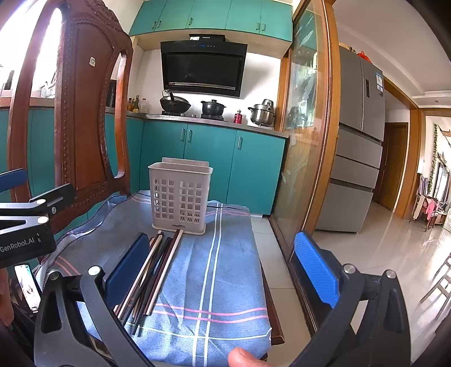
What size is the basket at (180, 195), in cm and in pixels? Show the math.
Actual span ≈ 17.9 cm
Edge pixels: (172, 231), (181, 159)
Apparent span = √((181 − 172)² + (231 − 159)²) = 73 px
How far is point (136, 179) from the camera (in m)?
1.43
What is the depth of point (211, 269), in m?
0.28
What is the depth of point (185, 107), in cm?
155.1
